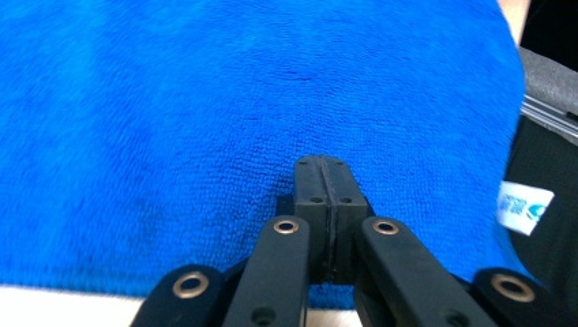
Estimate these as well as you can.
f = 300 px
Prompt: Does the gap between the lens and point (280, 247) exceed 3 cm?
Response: yep

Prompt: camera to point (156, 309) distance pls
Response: 5.1 cm

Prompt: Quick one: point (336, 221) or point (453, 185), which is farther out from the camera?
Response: point (453, 185)

